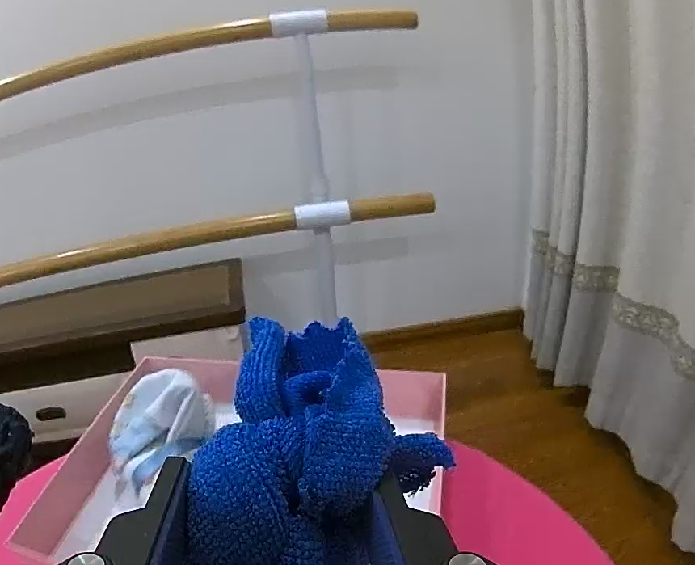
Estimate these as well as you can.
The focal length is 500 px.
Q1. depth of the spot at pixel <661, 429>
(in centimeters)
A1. 102.5 cm

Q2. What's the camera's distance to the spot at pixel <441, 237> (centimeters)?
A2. 162.7 cm

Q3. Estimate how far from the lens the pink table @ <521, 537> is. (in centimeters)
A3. 30.4 cm

